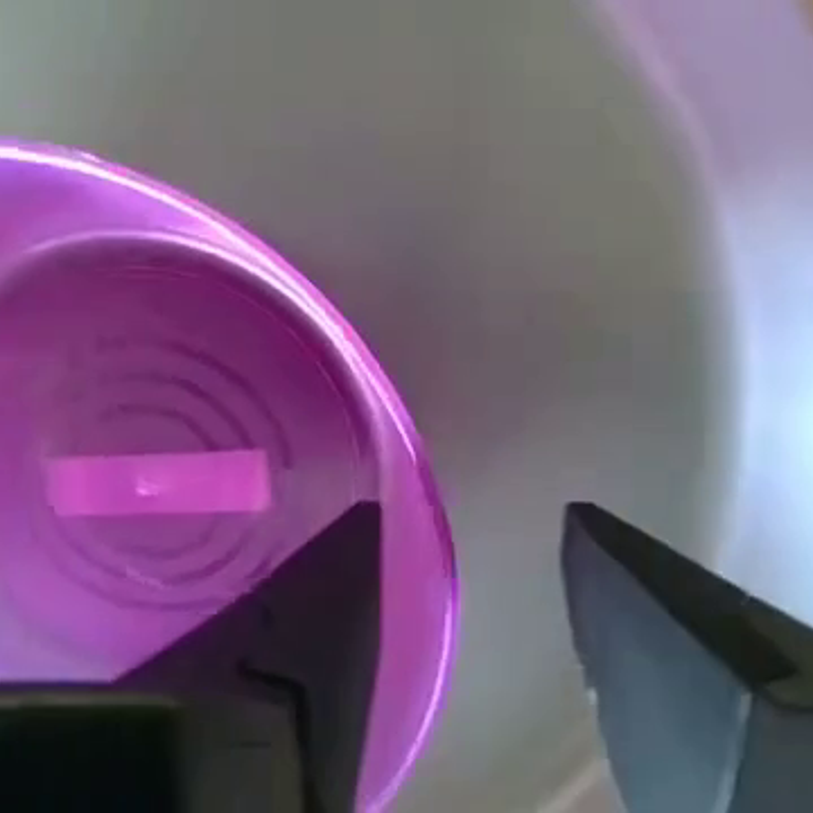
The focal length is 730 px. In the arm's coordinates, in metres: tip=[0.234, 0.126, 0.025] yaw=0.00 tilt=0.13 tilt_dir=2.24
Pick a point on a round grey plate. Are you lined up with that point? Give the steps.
Round grey plate: at (642, 269)
Where the gripper would land: (488, 458)
Error right in the image ≈ 0.028 m
Error up in the image ≈ 0.038 m
Image right, in the arm's axes = (cos(yaw), sin(yaw)) = (cos(0.00), sin(0.00)) = (1.000, 0.000)
Image up, in the arm's axes = (-sin(yaw), cos(yaw)) = (0.000, 1.000)
Move = error right × image right + error up × image up = 0.028 × (1.000, 0.000) + 0.038 × (0.000, 1.000) = (0.028, 0.038) m
Goal = tip + move = (0.234, 0.126) + (0.028, 0.038) = (0.262, 0.164) m
Length of the move = √(0.028² + 0.038²) = 0.047 m
Lined up (within 0.02 m)? 0.047 ≥ 0.02, so no
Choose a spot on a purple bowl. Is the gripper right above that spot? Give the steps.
Purple bowl: at (123, 452)
Where the gripper would land: (488, 458)
Error right in the image ≈ -0.070 m
Error up in the image ≈ 0.004 m
Image right, in the arm's axes = (cos(yaw), sin(yaw)) = (cos(0.00), sin(0.00)) = (1.000, 0.000)
Image up, in the arm's axes = (-sin(yaw), cos(yaw)) = (0.000, 1.000)
Move = error right × image right + error up × image up = -0.070 × (1.000, 0.000) + 0.004 × (0.000, 1.000) = (-0.070, 0.004) m
Goal = tip + move = (0.234, 0.126) + (-0.070, 0.004) = (0.164, 0.130) m
Length of the move = √((-0.070)² + 0.004²) = 0.070 m
Lined up (within 0.02 m)? 0.070 ≥ 0.02, so no
